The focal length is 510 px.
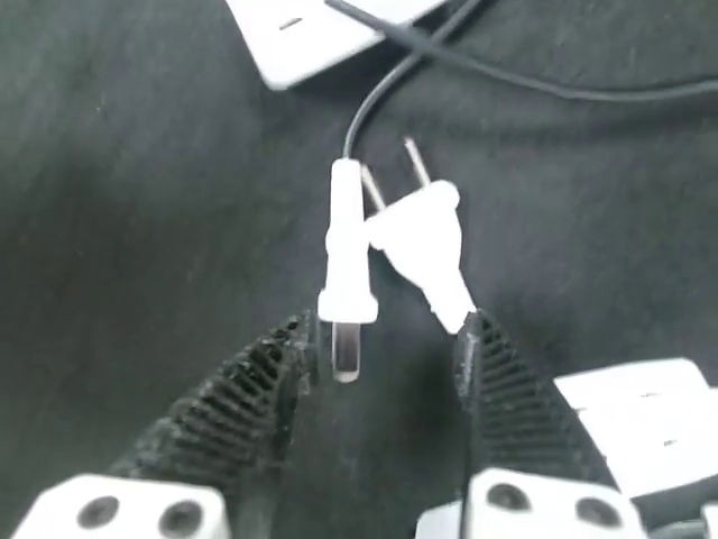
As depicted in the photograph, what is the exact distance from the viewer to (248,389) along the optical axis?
10.2 cm

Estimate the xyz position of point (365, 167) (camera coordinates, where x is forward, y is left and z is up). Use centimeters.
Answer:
(13.4, -0.3, 2.5)

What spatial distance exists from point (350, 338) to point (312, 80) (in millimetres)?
66

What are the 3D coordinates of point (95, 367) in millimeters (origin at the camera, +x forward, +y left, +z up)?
(149, 74, -31)

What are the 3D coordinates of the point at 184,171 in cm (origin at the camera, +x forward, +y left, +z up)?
(13.4, 4.4, 2.4)

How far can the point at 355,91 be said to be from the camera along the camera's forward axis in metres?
0.129

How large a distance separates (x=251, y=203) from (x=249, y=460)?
0.072m

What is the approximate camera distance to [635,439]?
5.22 inches

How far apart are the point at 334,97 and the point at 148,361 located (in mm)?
91

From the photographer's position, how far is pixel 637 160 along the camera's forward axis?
13.6 centimetres

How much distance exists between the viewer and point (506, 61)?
12.8 centimetres

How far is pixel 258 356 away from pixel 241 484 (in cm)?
3.5

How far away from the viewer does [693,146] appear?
135 millimetres

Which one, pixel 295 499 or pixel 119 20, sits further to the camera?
pixel 295 499

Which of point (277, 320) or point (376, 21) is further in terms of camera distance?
point (277, 320)

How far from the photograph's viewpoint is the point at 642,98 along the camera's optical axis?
5.17 inches

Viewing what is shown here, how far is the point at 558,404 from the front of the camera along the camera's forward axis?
0.094 m

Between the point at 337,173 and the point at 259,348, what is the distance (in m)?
0.049

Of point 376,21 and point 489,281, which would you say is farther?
point 489,281

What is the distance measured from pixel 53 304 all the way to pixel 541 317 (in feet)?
0.453

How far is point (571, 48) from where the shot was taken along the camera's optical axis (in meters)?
0.128
